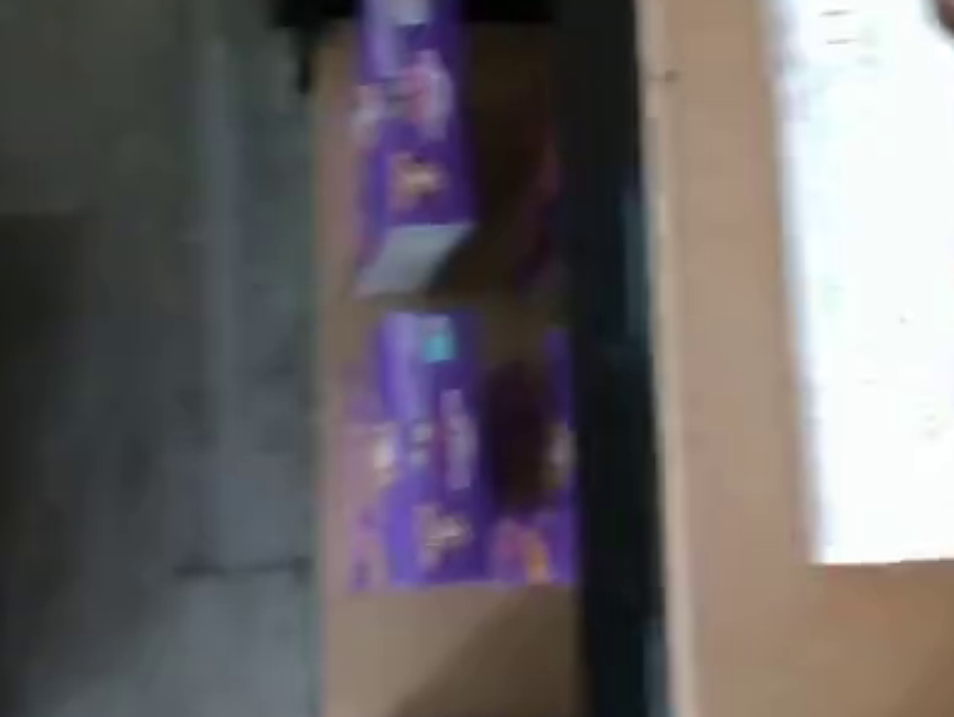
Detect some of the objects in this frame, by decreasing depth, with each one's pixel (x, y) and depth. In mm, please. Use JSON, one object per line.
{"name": "purple box", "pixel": [534, 534], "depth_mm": 830}
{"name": "purple box", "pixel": [436, 505], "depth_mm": 726}

